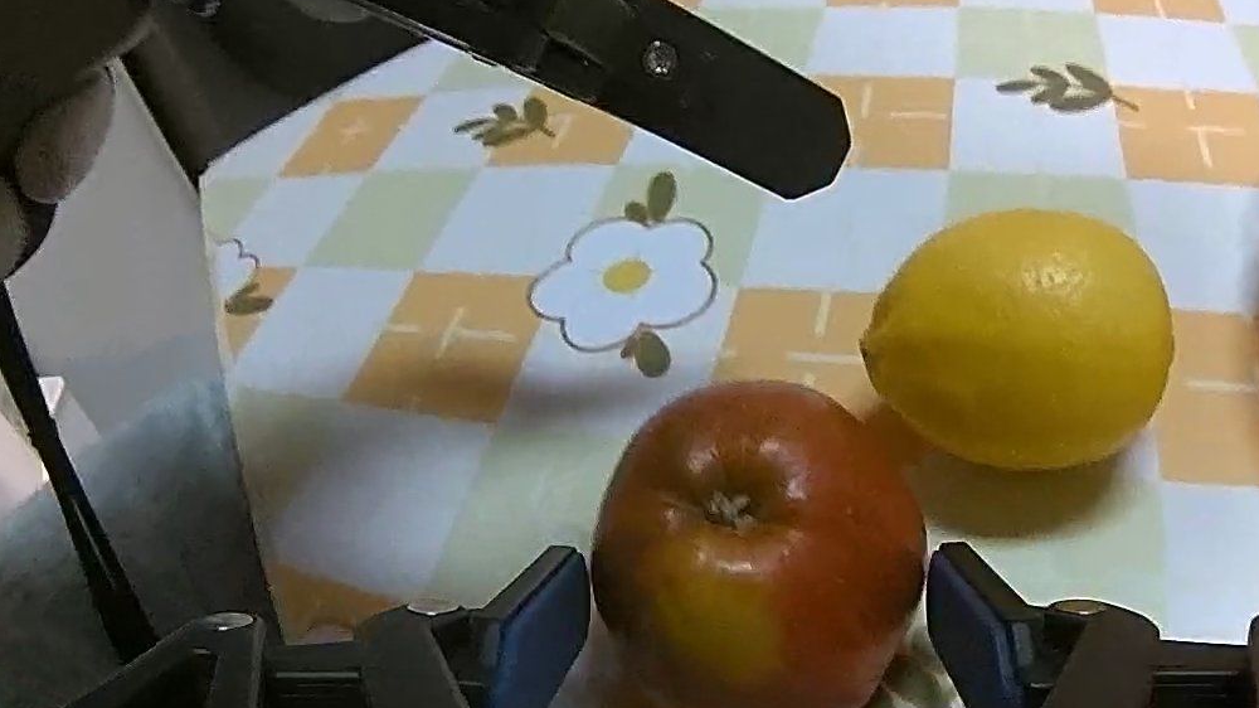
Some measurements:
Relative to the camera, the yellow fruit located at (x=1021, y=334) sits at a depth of 17.0 centimeters.
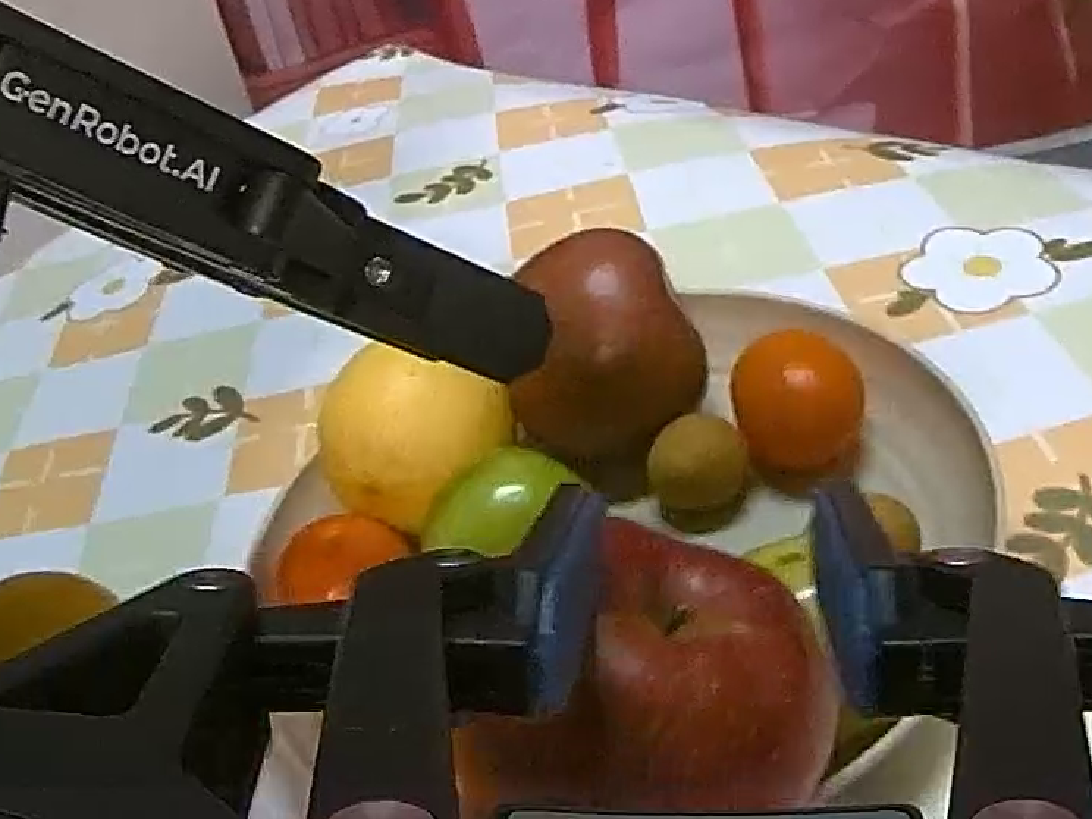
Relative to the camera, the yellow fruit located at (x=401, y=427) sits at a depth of 27.1 centimeters.
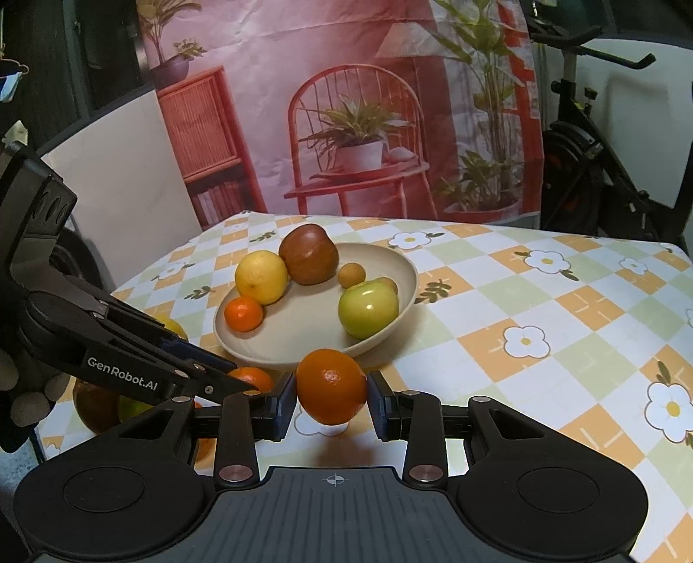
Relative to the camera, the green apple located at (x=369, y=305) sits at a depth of 23.8 centimeters.
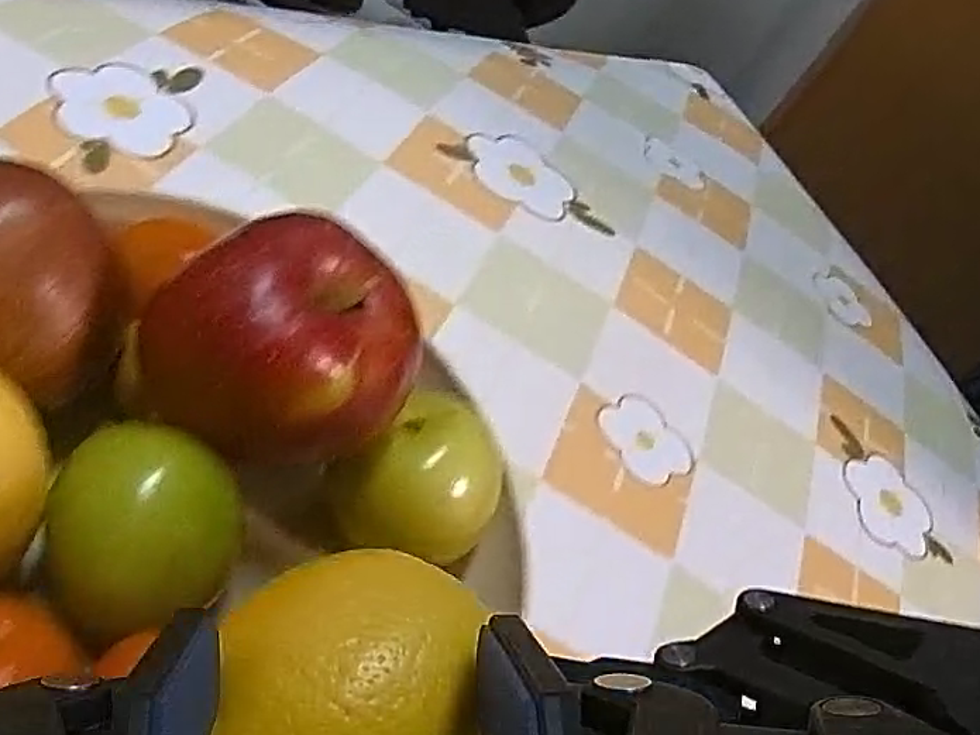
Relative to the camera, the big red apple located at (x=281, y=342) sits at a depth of 22.9 centimeters.
